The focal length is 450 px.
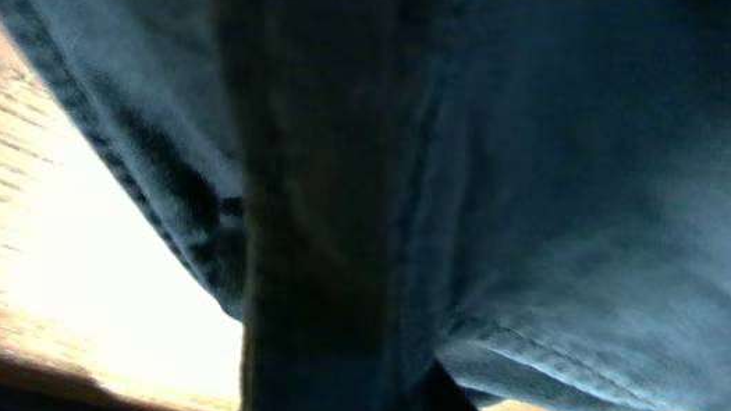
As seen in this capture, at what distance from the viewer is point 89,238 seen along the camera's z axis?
9.8 cm

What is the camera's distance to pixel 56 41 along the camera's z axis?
0.234 ft

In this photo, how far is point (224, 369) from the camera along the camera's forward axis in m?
0.136

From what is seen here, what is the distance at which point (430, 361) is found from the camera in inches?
3.26

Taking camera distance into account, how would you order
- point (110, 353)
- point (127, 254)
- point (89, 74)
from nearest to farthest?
point (89, 74)
point (127, 254)
point (110, 353)

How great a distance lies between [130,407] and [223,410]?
0.031 m

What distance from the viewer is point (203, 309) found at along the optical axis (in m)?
0.116

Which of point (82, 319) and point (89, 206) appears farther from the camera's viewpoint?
point (82, 319)

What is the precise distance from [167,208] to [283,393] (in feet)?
0.146

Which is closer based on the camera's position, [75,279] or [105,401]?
[75,279]

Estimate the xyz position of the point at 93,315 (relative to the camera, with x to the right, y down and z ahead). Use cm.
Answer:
(-7.1, 2.9, 11.6)

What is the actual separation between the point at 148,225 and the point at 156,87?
3.2cm

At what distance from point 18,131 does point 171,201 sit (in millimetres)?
29

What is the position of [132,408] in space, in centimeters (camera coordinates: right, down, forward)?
(-7.8, 6.8, 15.0)

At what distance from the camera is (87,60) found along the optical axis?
74 mm

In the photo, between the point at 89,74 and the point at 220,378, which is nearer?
the point at 89,74

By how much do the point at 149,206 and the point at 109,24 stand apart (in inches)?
1.44

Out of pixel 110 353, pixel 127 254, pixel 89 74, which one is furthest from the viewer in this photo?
pixel 110 353

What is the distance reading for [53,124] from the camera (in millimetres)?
79

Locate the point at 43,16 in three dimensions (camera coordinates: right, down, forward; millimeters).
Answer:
(-50, -30, 69)

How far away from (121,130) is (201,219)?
0.023 m

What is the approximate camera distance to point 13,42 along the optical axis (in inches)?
2.75

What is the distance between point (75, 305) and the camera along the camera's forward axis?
0.372 ft
